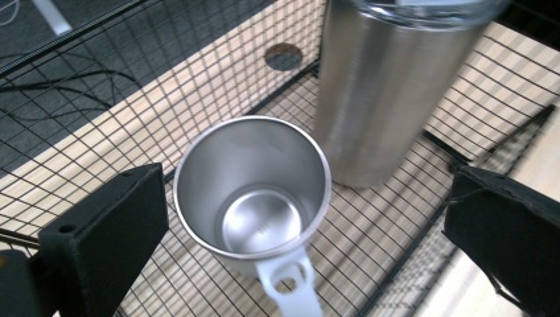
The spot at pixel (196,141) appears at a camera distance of 0.170 m.
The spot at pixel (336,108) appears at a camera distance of 0.194 m.
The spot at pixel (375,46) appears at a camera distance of 0.143 m.
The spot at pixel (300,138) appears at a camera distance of 0.176 m.
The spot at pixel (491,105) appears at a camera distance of 0.325 m.
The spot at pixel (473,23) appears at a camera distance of 0.130 m.
